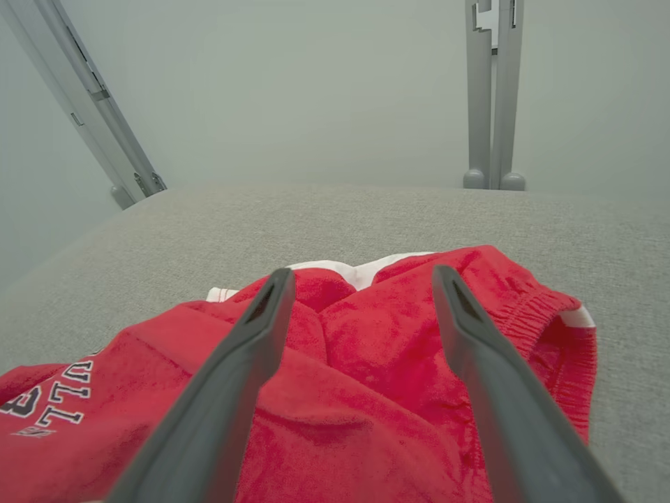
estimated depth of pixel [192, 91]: 86.5 centimetres
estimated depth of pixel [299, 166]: 84.4 centimetres
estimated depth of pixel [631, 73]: 43.1 centimetres
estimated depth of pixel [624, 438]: 14.4 centimetres
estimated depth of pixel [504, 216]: 29.5 centimetres
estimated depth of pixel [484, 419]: 6.8 centimetres
